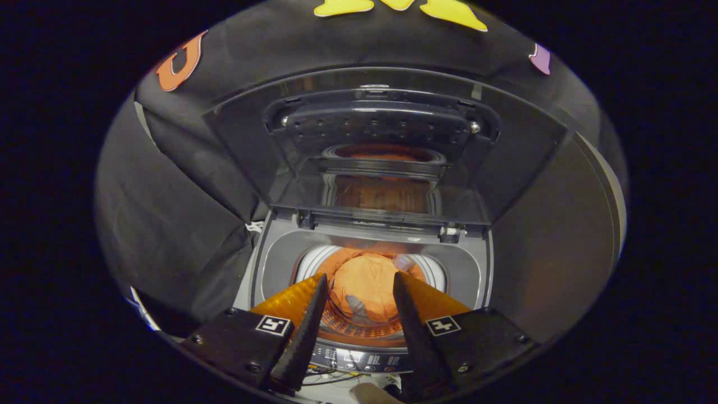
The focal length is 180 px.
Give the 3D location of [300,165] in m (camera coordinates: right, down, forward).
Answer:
(-0.065, -0.045, 0.173)

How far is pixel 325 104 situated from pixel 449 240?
0.718 feet

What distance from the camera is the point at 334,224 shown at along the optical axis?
0.815 feet

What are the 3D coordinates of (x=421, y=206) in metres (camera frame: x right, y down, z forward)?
(0.066, 0.002, 0.201)

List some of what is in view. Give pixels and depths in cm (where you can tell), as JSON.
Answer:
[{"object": "orange garment", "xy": [365, 284]}, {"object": "top-loading washing machine", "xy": [470, 269], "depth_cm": 19.8}, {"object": "drum", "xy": [314, 261]}]

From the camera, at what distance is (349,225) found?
244 mm

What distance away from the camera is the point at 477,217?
0.647 ft

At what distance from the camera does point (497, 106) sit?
0.083 metres

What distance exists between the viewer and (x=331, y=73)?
8.8 centimetres

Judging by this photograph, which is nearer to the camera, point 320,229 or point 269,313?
point 269,313

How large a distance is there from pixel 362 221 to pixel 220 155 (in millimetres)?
720

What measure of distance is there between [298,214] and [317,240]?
0.185ft

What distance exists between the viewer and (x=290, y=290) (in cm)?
11.2

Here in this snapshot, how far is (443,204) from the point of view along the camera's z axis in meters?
0.193

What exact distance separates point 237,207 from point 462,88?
1.066 metres

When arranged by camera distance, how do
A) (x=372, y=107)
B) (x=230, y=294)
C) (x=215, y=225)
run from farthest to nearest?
(x=230, y=294) → (x=215, y=225) → (x=372, y=107)

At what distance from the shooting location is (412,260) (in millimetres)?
251

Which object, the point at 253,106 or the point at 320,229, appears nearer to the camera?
the point at 253,106
